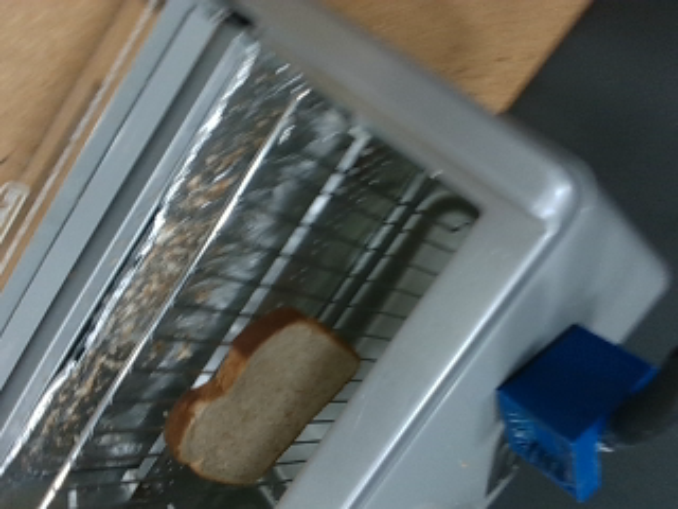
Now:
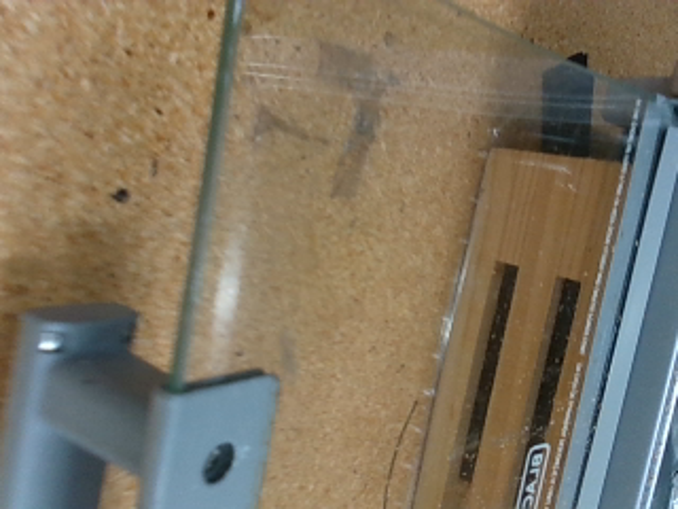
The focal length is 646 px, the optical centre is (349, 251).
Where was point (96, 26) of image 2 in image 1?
out of view
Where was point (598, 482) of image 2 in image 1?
[71, 244]
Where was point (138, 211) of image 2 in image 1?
out of view
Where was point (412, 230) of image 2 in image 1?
[21, 22]
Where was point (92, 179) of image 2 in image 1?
out of view
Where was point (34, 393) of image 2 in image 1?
out of view
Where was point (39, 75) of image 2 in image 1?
out of view
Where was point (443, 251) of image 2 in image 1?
[57, 56]
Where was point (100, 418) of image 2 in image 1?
out of view
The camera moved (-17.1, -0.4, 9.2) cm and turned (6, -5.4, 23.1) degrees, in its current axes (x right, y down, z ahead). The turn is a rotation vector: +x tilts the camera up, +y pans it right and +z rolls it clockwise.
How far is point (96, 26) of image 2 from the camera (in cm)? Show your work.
Match in image 1: out of view, so can't triangulate
Depth by eye ≈ 14.2 cm
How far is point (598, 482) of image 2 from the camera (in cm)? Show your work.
Match in image 1: (71, 244)
Lens distortion: small
Without the rotation = (71, 244) rotated by (-6, 5.4, -23.1) degrees = (168, 405)
Shift in x = 168 − 598 = -430 px
Pixels from centre = 168 − 349 = -181 px
Depth = (focal length × move right − pixels from centre × move ahead) / shift = (646 × (-17.1) − (-181) × 9.2) / (-430) = (-11046.6 − (-1665.2)) / (-430) = -9381.4 / (-430) = 21.8 cm
